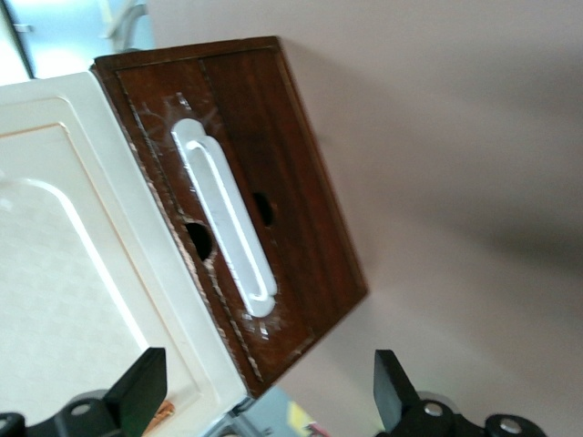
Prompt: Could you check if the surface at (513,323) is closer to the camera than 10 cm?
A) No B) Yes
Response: A)

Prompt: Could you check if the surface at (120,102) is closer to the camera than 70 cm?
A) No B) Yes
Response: B)

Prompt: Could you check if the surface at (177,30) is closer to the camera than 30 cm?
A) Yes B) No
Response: B)

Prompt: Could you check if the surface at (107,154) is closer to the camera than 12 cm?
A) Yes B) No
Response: B)

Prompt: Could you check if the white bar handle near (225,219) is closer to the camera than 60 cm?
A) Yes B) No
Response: A)

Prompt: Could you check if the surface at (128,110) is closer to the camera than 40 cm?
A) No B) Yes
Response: B)

